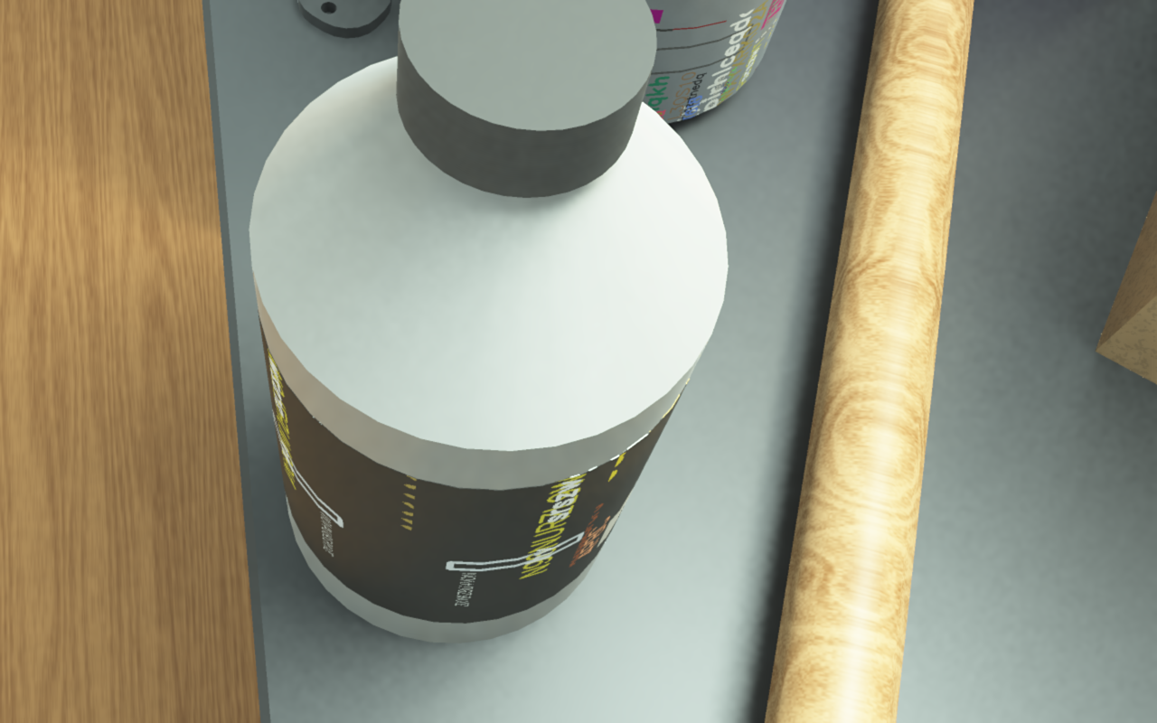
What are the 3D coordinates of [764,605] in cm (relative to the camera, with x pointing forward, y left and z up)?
(26.8, -4.0, -5.2)

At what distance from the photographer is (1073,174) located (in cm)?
33.7

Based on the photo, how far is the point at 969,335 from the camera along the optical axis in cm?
30.8

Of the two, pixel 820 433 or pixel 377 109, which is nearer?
pixel 377 109

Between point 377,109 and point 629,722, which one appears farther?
point 629,722

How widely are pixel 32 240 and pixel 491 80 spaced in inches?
42.77

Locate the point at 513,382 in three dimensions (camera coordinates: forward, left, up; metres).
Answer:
(0.163, 0.008, -0.003)

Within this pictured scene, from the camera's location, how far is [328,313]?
0.165 m

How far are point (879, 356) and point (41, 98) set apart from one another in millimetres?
1106

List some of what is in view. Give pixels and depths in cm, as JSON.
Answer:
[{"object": "bottle", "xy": [479, 308], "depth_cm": 15.9}]

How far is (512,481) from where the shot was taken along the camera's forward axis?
0.178m

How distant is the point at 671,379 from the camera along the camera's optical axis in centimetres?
17.5

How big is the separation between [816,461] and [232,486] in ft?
2.783

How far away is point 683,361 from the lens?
6.94 inches

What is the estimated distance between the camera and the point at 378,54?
12.59 inches

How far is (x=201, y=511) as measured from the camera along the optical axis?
3.366 feet

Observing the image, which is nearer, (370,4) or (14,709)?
(370,4)

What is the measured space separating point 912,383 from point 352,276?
0.148m
